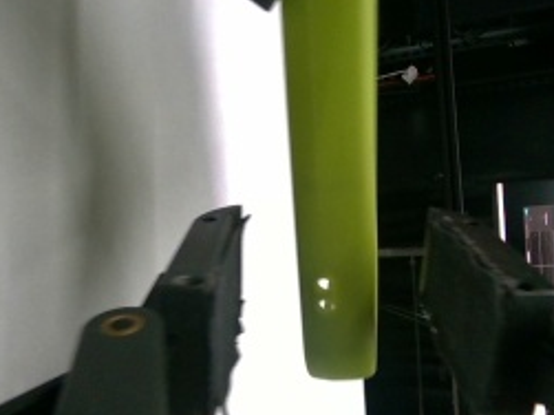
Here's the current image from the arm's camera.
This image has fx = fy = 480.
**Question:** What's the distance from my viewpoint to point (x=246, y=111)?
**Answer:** around 0.237 m

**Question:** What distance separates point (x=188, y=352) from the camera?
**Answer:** around 0.072 m

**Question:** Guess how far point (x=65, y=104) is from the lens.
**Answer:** around 0.128 m

